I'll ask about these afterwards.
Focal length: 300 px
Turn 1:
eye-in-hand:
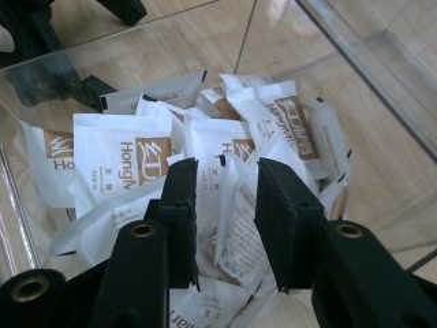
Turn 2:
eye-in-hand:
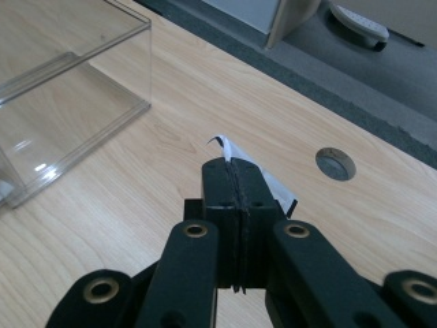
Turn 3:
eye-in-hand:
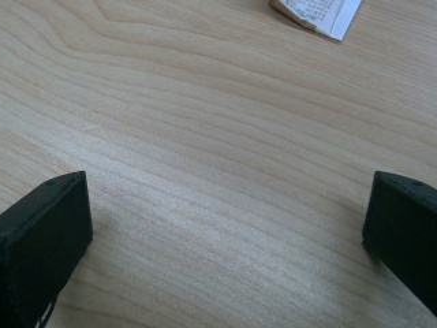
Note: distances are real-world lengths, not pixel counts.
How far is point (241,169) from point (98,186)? The estimated distance from point (98,186) to point (241,169) is 5.2 centimeters.
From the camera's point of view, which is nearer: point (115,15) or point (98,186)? Between point (115,15) and point (98,186), the one closer to the camera is point (98,186).
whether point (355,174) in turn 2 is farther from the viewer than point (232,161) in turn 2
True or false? true
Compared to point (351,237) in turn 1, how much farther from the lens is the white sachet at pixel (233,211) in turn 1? How much farther the white sachet at pixel (233,211) in turn 1 is than point (351,237) in turn 1 from the camera: 6.5 centimeters.
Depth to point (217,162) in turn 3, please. The range from the camera to point (217,162) in turn 3 is 11.1 centimeters.
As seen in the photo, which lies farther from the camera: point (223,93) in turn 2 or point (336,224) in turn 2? Depth comparison of point (223,93) in turn 2 and point (336,224) in turn 2: the farther is point (223,93) in turn 2.
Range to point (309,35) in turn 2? The z-distance from the camera to point (309,35) in turn 2 is 175.3 centimeters.
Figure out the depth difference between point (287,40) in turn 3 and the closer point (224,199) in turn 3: Point (287,40) in turn 3 sits deeper in the scene than point (224,199) in turn 3, by 3.7 centimeters.
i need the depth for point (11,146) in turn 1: Measured from the camera, point (11,146) in turn 1 is 11.8 centimeters away.
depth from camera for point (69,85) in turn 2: The distance from the camera to point (69,85) in turn 2 is 23.4 centimeters.
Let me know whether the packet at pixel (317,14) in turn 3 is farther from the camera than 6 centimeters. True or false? true
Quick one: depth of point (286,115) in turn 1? Point (286,115) in turn 1 is at a depth of 18.1 centimeters.
